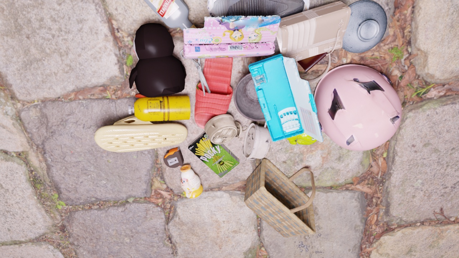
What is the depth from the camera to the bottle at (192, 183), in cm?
104.8
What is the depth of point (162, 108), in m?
0.879
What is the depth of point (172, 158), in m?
1.007
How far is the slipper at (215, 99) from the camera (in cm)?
92.1
